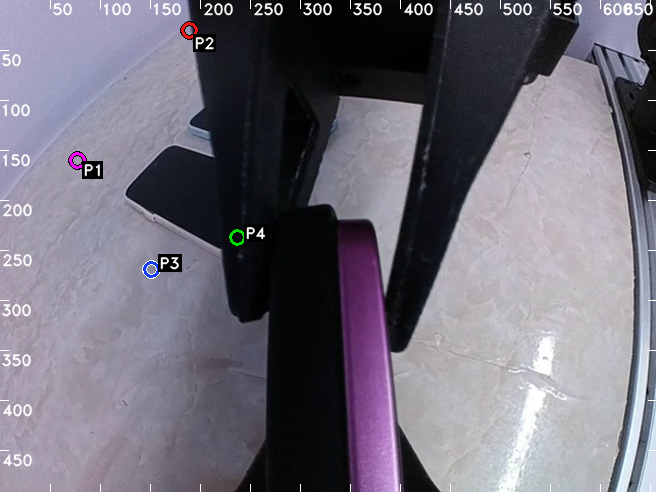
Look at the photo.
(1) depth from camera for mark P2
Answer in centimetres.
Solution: 56.3 cm
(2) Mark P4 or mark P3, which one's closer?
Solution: Mark P4
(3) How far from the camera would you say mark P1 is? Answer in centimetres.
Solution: 37.2 cm
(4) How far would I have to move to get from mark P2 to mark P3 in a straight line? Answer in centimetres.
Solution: 53.8 cm
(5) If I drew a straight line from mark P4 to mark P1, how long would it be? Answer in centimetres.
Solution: 44.0 cm
